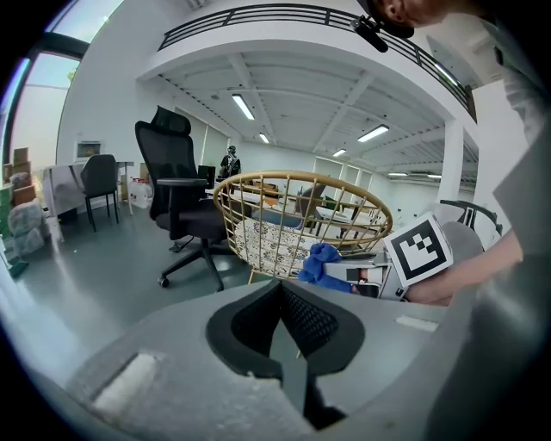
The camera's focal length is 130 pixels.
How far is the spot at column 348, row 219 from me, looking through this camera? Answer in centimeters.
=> 127.1 centimeters.
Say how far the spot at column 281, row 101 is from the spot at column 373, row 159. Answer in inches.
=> 174.2 inches.
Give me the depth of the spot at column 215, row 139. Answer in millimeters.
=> 4283 millimeters.
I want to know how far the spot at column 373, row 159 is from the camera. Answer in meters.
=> 4.453 meters.
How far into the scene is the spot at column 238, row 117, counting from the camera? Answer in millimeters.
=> 3650 millimeters.
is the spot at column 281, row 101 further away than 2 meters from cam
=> Yep.
